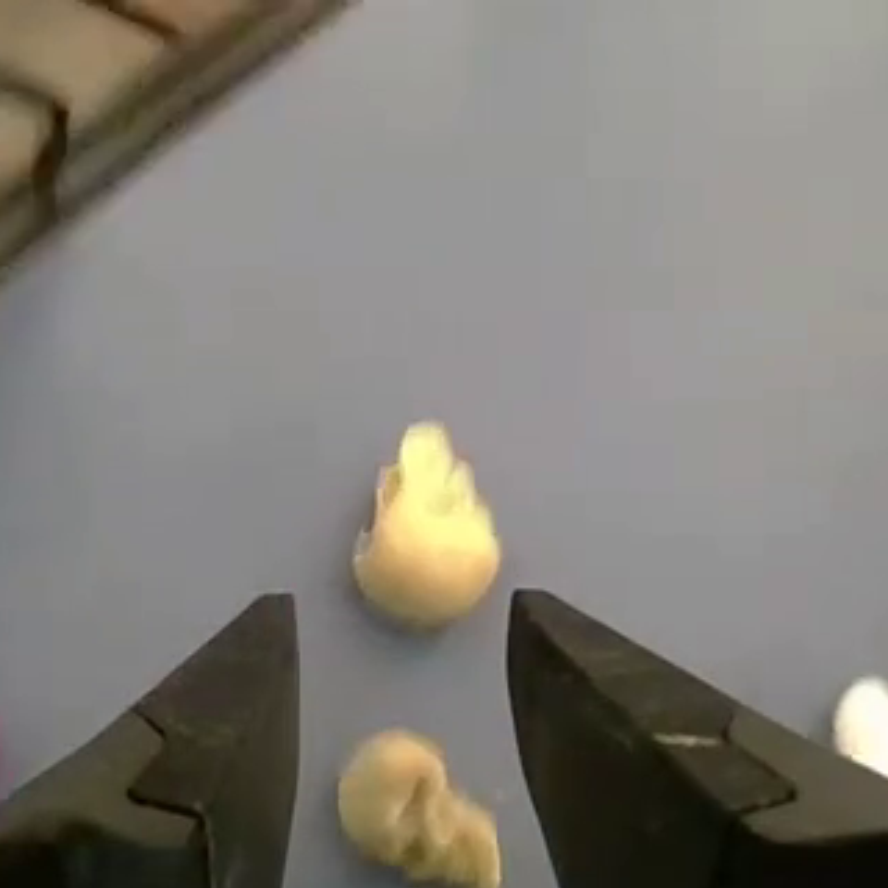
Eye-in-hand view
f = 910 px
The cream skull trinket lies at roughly 12 centimetres from the camera.
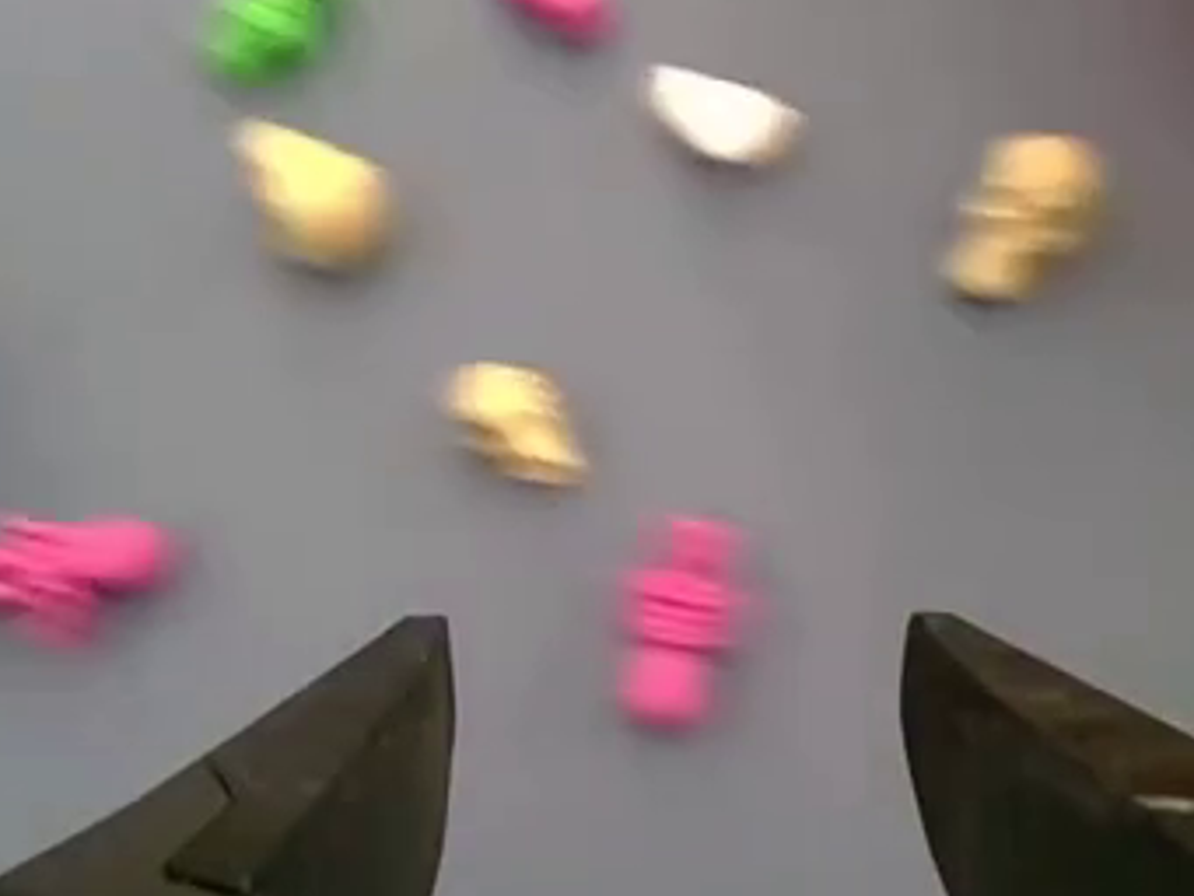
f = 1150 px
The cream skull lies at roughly 20 centimetres from the camera.
